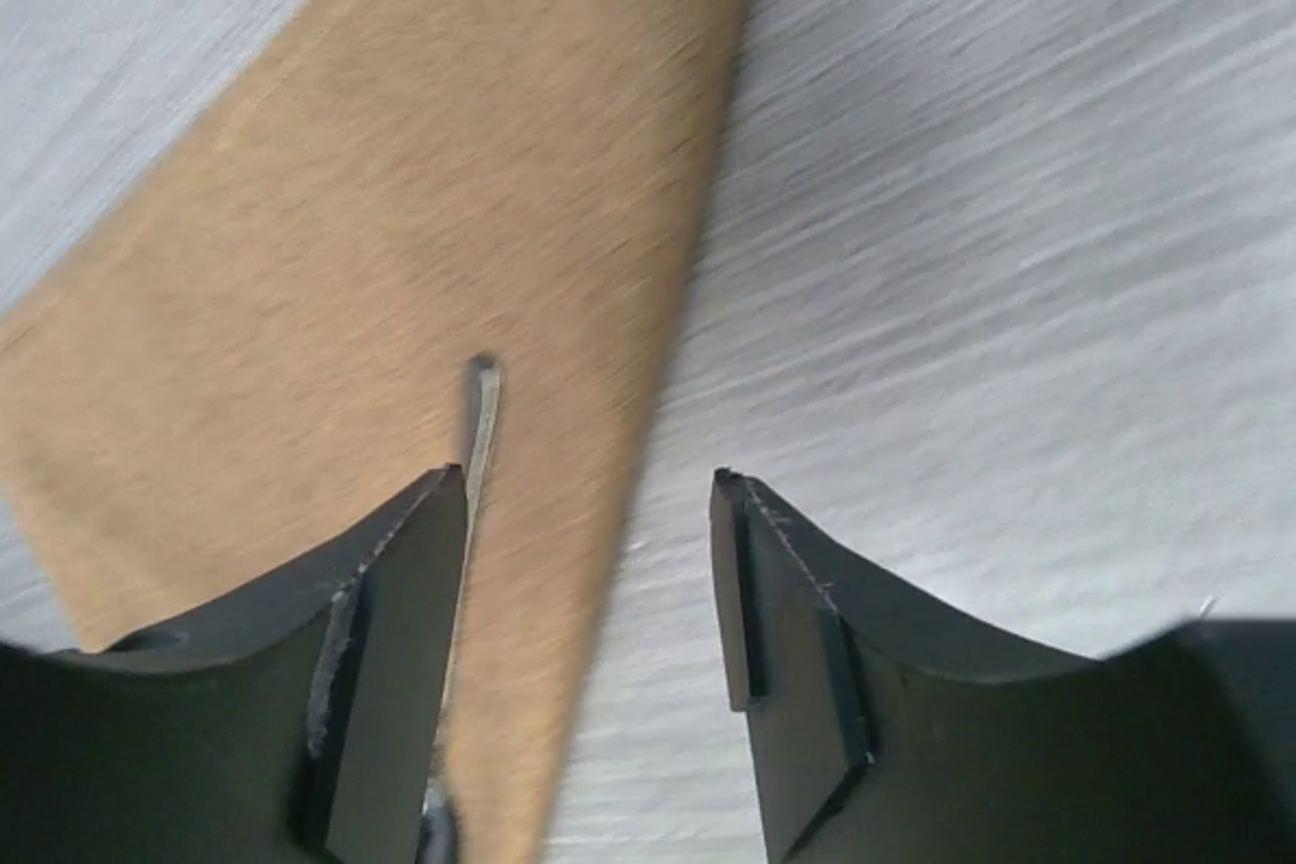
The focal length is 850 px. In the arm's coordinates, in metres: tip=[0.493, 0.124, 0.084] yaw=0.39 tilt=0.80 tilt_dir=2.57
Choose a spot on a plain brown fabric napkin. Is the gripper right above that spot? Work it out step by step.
Plain brown fabric napkin: pixel (459, 166)
Where the gripper would land: (726, 415)
Offset right in the image ≈ -0.075 m
Offset up in the image ≈ 0.058 m
Image right, in the arm's axes = (cos(yaw), sin(yaw)) = (cos(0.39), sin(0.39)) = (0.925, 0.380)
Image up, in the arm's axes = (-sin(yaw), cos(yaw)) = (-0.380, 0.925)
Move = offset right · image right + offset up · image up = -0.075 · (0.925, 0.380) + 0.058 · (-0.380, 0.925) = (-0.091, 0.025) m
New position = tip + move = (0.493, 0.124) + (-0.091, 0.025) = (0.402, 0.149) m
Length of the move = √((-0.091)² + 0.025²) = 0.094 m
Lined up (within 0.02 m)? 0.094 ≥ 0.02, so no
